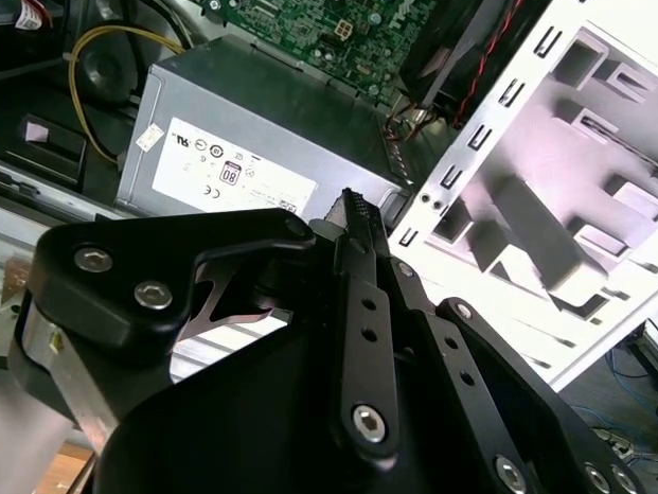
Estimate the distance that separates point x=531, y=52 and point x=539, y=316. Use millimeters. 368 mm.
Point x=334, y=358 or point x=512, y=410: which one is farther away from the camera? Point x=512, y=410.
What depth would a depth sensor at the camera report for point x=403, y=236 in millimeters? 217 mm.
Depth estimate for point x=596, y=46, please. Use millimeters. 283 mm.
